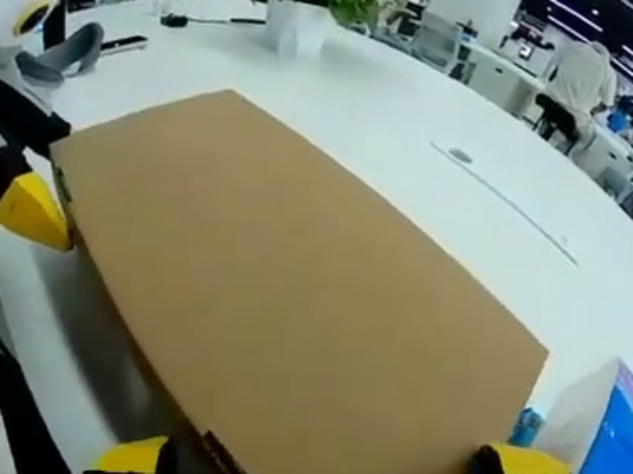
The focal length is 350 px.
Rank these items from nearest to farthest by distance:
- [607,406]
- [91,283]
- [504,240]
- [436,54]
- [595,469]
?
[595,469], [607,406], [91,283], [504,240], [436,54]

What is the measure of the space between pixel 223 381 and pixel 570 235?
22.90 inches

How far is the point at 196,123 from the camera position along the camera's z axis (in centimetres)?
22.4

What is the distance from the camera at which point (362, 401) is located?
0.112 meters

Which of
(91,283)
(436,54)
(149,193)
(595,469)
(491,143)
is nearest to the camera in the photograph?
(595,469)

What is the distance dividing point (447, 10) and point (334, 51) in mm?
4738

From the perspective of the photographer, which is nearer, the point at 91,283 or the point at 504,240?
the point at 91,283

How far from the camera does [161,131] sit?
20.9cm

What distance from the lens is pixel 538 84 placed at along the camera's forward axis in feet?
7.732

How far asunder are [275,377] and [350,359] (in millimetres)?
29

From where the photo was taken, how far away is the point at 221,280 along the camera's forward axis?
0.456 ft

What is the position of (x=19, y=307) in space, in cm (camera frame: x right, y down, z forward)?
(-22.0, 4.1, 18.8)

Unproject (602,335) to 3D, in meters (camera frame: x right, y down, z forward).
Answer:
(0.359, 0.107, 0.322)

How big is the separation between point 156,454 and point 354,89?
64.9 cm

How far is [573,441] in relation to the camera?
103mm

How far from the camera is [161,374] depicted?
10.5 cm

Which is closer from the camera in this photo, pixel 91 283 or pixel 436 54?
pixel 91 283

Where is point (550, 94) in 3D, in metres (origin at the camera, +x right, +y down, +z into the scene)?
(1.641, -1.090, 1.979)

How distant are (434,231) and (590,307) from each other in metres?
0.251

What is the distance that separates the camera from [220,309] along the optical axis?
12.9 centimetres

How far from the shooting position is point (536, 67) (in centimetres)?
401.4

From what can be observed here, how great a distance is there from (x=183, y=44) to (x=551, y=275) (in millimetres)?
811

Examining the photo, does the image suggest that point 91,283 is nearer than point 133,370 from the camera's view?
No
